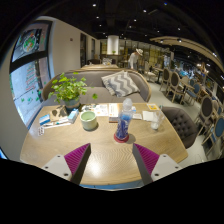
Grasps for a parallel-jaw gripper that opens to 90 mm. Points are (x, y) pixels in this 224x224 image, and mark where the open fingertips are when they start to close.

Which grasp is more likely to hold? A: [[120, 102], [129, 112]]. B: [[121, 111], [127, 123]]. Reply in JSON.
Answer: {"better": "A", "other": "finger_hits_object"}

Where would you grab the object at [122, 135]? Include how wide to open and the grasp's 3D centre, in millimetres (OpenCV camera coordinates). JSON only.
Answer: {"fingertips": [[118, 107], [134, 105]], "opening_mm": 81, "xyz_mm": [65, -21, 385]}

